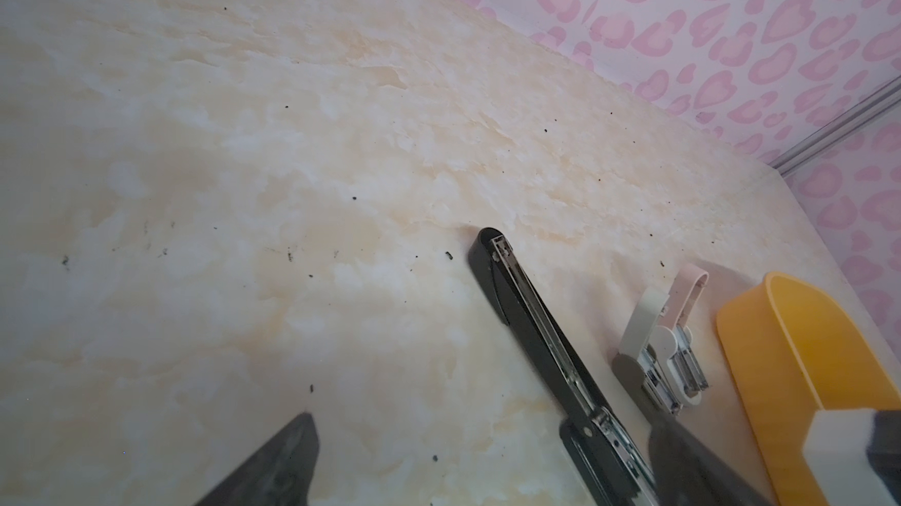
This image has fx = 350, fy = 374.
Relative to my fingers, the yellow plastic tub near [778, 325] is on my right.
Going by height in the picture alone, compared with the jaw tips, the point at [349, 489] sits lower.
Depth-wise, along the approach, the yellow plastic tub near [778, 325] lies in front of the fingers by 17.6 centimeters.
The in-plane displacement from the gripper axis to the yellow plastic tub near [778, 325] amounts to 27.0 centimeters to the right and 11.6 centimeters down.
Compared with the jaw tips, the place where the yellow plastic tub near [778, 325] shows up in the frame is higher.
